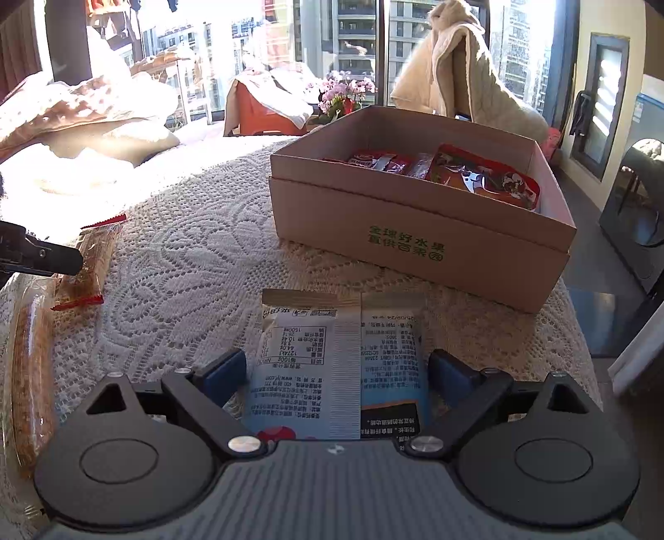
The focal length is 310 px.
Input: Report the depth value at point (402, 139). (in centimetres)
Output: 30.9cm
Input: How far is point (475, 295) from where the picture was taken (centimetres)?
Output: 18.4cm
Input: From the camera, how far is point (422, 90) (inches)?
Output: 56.0in
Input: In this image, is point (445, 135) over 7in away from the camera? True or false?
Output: True
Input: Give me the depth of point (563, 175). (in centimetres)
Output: 162.0cm
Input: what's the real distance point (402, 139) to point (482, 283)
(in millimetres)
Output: 206mm
